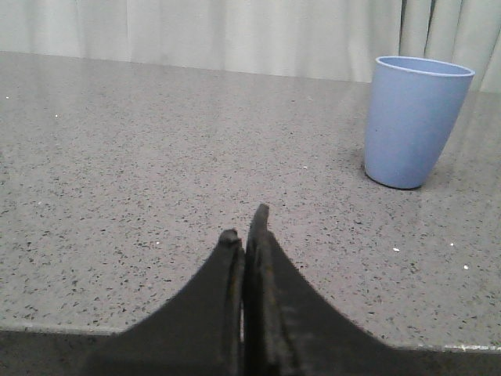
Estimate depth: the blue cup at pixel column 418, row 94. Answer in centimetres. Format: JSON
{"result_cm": 30.1}
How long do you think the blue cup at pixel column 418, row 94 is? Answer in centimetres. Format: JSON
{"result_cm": 12.2}
